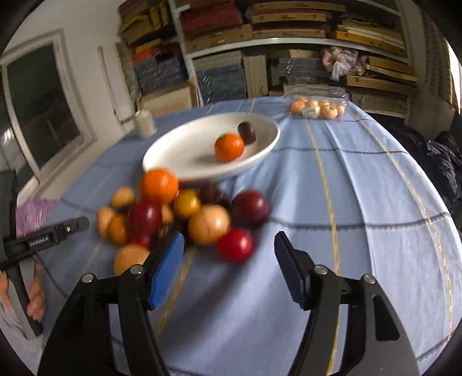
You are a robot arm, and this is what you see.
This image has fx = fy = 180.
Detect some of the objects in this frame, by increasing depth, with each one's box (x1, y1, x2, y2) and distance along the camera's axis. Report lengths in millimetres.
- brown egg: [114, 244, 150, 276], 149 mm
- red round fruit: [215, 228, 253, 261], 153 mm
- red round fruit: [127, 200, 162, 240], 166 mm
- brown egg: [188, 205, 231, 245], 170 mm
- red round fruit: [230, 190, 269, 228], 177 mm
- brown egg: [107, 213, 128, 246], 184 mm
- yellow round fruit: [173, 189, 201, 219], 199 mm
- brown egg: [97, 207, 116, 239], 201 mm
- brown egg: [162, 204, 174, 224], 202 mm
- brown egg: [111, 186, 135, 209], 250 mm
- dark brown oval fruit: [238, 121, 256, 145], 304 mm
- white plate: [143, 113, 280, 181], 359 mm
- brown egg: [321, 105, 338, 119], 363 mm
- brown egg: [336, 104, 345, 116], 364 mm
- clear plastic egg carton: [283, 85, 349, 121], 382 mm
- brown egg: [290, 101, 305, 115], 415 mm

